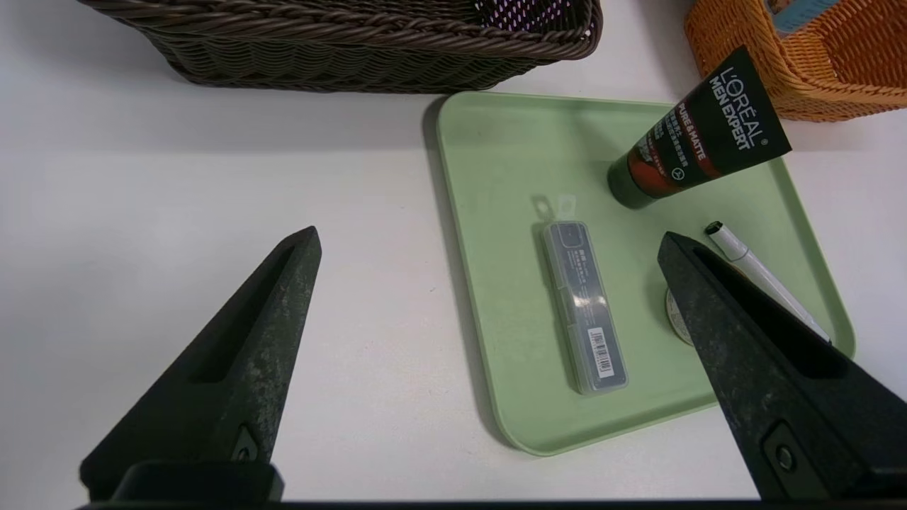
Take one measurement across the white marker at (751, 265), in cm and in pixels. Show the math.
Physical size ≈ 15.4 cm
Opposite edges: (708, 225), (830, 339)
Size in the image = √((830 − 708)² + (339 − 225)²) = 167 px
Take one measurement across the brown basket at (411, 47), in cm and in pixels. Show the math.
Physical size ≈ 26.3 cm
Opposite edges: (155, 46), (595, 46)
Size in the image = 595 − 155 = 440 px
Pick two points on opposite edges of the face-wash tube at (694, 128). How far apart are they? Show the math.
Physical size ≈ 12.2 cm
Opposite edges: (610, 166), (768, 97)
Size in the image = √((768 − 610)² + (166 − 97)²) = 172 px
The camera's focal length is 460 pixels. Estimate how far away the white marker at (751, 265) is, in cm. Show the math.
Depth = focal length × physical size / size in the image = 460 × 15.4 / 167 = 42.4 cm
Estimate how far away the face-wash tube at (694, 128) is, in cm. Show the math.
Depth = focal length × physical size / size in the image = 460 × 12.2 / 172 = 32.6 cm
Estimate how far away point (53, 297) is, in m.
0.234
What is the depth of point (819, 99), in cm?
40.7
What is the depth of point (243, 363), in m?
0.075
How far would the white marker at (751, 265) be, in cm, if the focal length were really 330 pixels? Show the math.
Depth = focal length × physical size / size in the image = 330 × 15.4 / 167 = 30.4 cm
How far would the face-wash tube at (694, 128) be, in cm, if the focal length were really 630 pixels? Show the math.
Depth = focal length × physical size / size in the image = 630 × 12.2 / 172 = 44.7 cm
